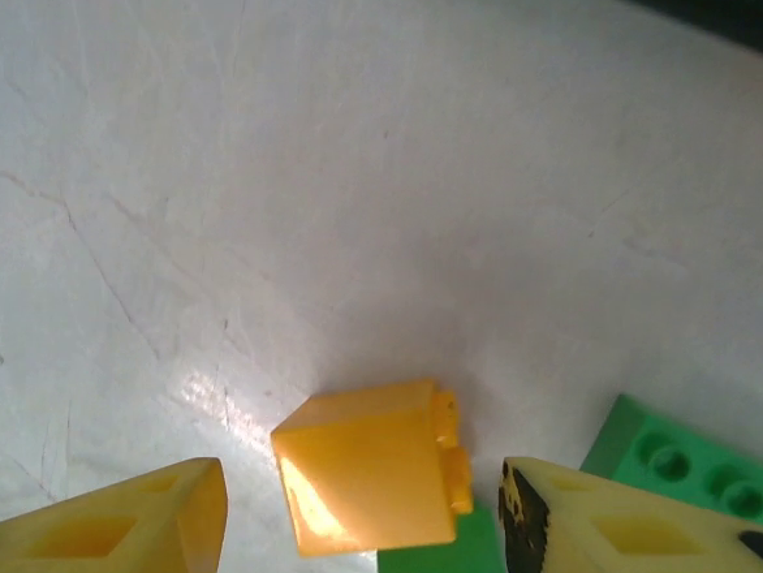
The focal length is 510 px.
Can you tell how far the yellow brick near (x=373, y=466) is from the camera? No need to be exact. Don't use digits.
five inches
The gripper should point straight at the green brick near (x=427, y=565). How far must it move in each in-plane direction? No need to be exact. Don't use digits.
right one inch and down two inches
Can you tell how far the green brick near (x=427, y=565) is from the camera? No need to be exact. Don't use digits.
five inches
